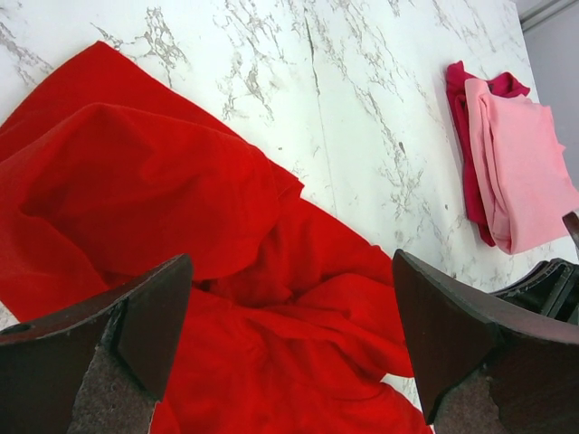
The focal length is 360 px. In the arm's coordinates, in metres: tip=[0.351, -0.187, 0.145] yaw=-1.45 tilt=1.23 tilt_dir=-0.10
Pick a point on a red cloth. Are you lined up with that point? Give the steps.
Red cloth: at (123, 178)
Going straight down, the gripper lands at: (207, 285)
Gap right in the image: about -0.063 m
Gap up in the image: about 0.055 m
Image right, in the arm's axes = (cos(yaw), sin(yaw)) = (cos(-1.45), sin(-1.45)) = (0.121, -0.993)
Image up, in the arm's axes = (-sin(yaw), cos(yaw)) = (0.993, 0.121)
Move = gap right * image right + gap up * image up = -0.063 * (0.121, -0.993) + 0.055 * (0.993, 0.121) = (0.047, 0.069) m
Goal = tip + move = (0.351, -0.187) + (0.047, 0.069) = (0.398, -0.118) m
Length of the move = sqrt(0.047^2 + 0.069^2) = 0.083 m
Lined up (within 0.02 m)? 0.083 >= 0.02, so no
